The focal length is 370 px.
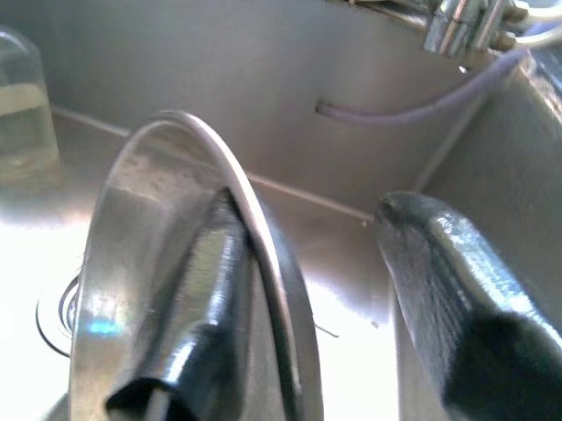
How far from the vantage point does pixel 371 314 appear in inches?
14.33

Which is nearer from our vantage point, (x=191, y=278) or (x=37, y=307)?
(x=191, y=278)

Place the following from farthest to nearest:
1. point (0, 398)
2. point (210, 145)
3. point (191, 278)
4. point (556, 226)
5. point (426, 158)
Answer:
point (426, 158), point (0, 398), point (556, 226), point (210, 145), point (191, 278)

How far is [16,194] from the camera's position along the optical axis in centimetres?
36.2

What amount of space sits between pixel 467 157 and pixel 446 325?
0.972ft

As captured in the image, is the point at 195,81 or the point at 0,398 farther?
the point at 195,81

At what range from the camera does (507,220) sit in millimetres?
243

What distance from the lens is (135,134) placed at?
0.523ft

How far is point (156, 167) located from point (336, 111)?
0.244 m

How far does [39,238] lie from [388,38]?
1.199 ft

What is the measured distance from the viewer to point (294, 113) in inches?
15.01

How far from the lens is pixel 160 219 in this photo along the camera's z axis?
0.181m

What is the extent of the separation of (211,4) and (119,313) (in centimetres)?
28.0

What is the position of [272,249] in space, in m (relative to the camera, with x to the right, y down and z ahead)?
(-0.002, 0.008, 0.077)

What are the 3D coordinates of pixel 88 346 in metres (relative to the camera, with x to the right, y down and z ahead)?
(-0.107, 0.076, 0.203)

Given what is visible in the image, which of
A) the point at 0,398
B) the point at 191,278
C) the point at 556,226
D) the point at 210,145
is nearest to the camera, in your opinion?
the point at 191,278

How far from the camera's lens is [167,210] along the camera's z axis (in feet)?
0.581

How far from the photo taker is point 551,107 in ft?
0.782

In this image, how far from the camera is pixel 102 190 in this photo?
194 mm

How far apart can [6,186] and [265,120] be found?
0.274 meters

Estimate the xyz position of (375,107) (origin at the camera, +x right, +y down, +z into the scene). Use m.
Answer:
(0.093, -0.101, 0.356)

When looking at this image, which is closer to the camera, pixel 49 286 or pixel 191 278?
pixel 191 278

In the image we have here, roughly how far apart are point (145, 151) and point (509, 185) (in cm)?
23.7
